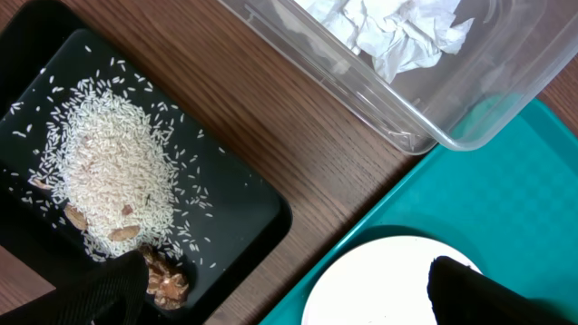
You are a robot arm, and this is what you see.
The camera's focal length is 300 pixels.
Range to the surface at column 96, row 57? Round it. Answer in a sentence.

From the lens, the surface at column 96, row 57 is about 26 cm away.

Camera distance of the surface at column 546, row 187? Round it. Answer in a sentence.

From where the picture was taken, the surface at column 546, row 187 is about 29 cm away.

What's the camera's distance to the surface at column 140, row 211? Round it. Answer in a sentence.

The distance between the lens and the surface at column 140, row 211 is 28 cm.

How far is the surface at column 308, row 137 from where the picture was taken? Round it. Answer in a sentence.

The camera's distance to the surface at column 308, row 137 comes out to 28 cm.

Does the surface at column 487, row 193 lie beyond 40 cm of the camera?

nope

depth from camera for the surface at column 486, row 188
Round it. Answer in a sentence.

The camera sees the surface at column 486, row 188 at a depth of 29 cm.

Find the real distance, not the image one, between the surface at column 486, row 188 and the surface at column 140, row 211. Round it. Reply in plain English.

Straight-line distance, the surface at column 486, row 188 to the surface at column 140, row 211: 34 cm.

